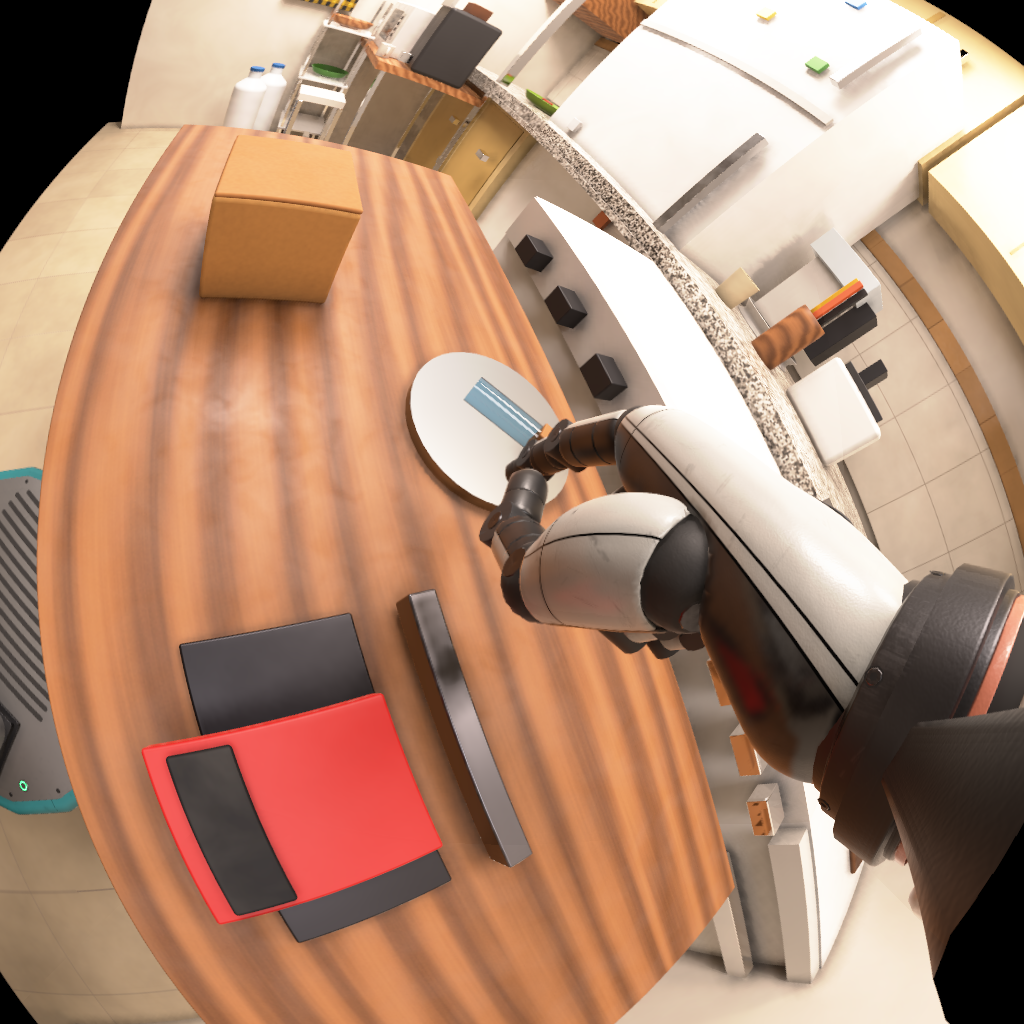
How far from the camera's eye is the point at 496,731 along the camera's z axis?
269 millimetres

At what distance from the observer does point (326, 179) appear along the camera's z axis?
0.820ft

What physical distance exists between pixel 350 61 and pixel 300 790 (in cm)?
302.1

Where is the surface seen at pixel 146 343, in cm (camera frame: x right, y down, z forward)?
(-27.7, -12.8, 21.8)

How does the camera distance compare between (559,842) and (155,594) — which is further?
(559,842)

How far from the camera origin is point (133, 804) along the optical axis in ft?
0.40

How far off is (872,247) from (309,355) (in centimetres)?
177.1

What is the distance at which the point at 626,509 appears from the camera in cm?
10.9

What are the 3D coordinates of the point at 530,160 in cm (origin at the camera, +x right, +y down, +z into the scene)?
(7.1, -134.5, 122.9)

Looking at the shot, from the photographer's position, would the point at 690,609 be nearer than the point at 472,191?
Yes

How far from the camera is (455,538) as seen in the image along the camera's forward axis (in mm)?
317

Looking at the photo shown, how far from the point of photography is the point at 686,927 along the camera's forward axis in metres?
0.26

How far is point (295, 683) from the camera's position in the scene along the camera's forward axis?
0.673ft

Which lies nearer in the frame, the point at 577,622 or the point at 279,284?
the point at 577,622

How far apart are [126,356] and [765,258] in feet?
4.83

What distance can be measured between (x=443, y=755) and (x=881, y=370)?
135.1 centimetres

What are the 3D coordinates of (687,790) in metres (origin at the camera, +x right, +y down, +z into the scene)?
(0.180, 0.286, 0.343)

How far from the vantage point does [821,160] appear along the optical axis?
591mm

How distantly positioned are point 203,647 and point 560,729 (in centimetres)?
25.6

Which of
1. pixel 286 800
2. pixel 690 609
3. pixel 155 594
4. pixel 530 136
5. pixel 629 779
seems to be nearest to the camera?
pixel 690 609

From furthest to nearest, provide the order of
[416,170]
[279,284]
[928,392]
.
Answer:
[928,392] → [416,170] → [279,284]

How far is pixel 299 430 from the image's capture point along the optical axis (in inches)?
10.84

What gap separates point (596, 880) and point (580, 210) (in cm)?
153.9
